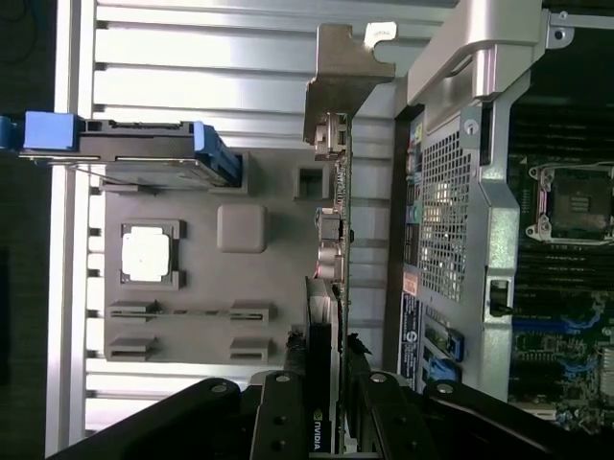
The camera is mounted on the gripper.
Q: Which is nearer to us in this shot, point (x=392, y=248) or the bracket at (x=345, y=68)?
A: Pretty sure it's the bracket at (x=345, y=68).
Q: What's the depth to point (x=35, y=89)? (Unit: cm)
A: I'd estimate 117.5 cm.
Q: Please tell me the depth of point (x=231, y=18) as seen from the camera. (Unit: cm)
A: I'd estimate 36.1 cm.
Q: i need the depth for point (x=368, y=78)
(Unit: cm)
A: Point (x=368, y=78) sits about 11.4 cm away.
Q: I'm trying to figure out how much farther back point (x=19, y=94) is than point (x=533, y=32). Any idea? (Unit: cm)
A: Close to 97.6 cm.
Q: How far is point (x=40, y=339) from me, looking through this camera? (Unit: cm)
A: Point (x=40, y=339) sits about 118.9 cm away.
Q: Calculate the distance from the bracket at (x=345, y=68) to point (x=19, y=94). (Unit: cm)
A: Best guess: 145.5 cm.
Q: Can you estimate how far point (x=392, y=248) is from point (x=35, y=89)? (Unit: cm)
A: approx 132.7 cm
